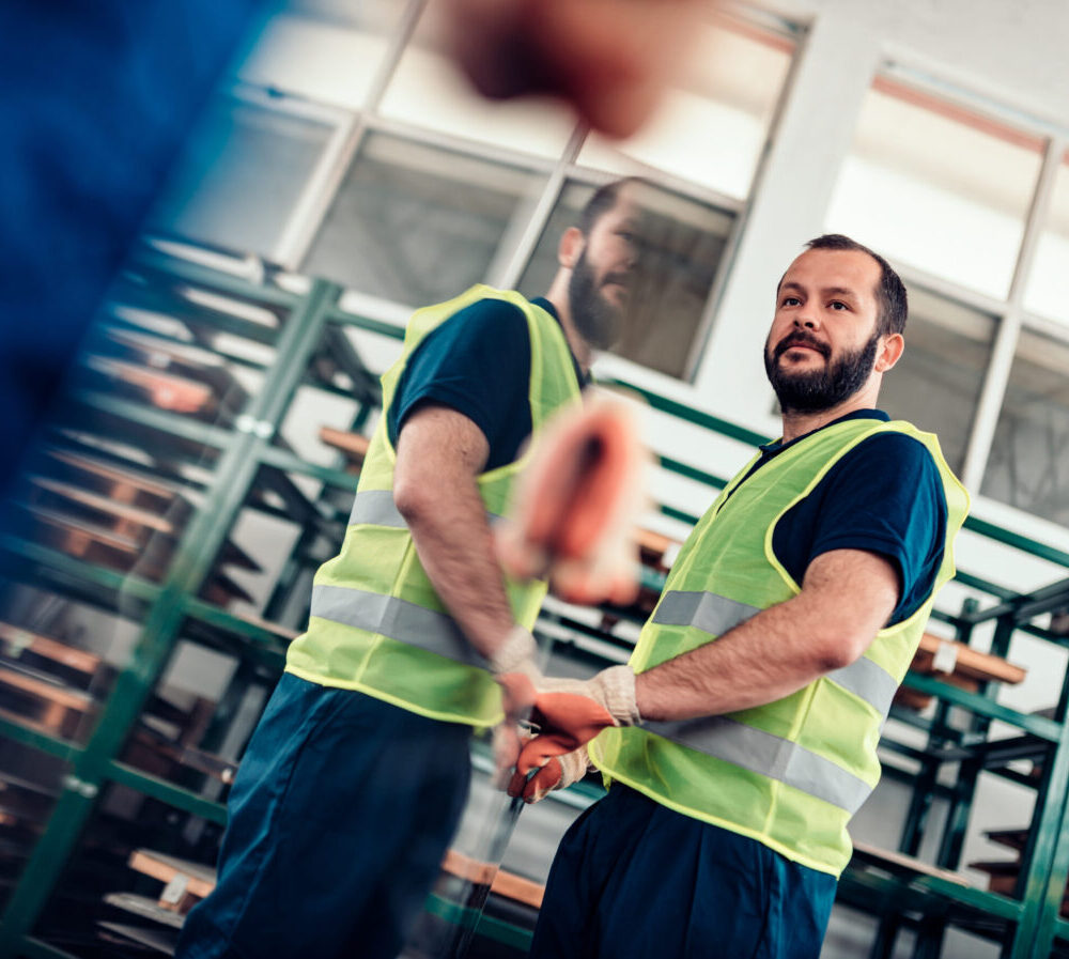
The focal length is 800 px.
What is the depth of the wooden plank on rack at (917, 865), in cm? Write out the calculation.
Endpoints: (852, 851), (969, 883)
True span ≈ 27.9 cm
Apparent span = √((969 - 852)² + (883 - 851)²) = 121 px
Depth = focal length · true span / apparent span = 800 · 27.9 / 121 = 184.5 cm
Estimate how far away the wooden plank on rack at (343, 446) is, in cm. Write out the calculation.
Endpoints: (317, 434), (366, 451)
True span ≈ 13.1 cm
Apparent span = √((366 - 317)² + (451 - 434)²) = 52 px
Depth = focal length · true span / apparent span = 800 · 13.1 / 52 = 201.5 cm
